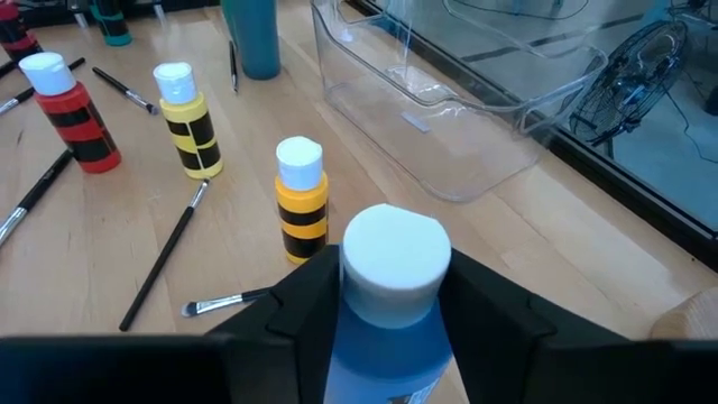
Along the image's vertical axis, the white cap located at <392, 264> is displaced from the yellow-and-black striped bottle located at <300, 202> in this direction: down.
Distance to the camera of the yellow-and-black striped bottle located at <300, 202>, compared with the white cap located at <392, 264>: farther.
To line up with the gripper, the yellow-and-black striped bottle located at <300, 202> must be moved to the right in this image.
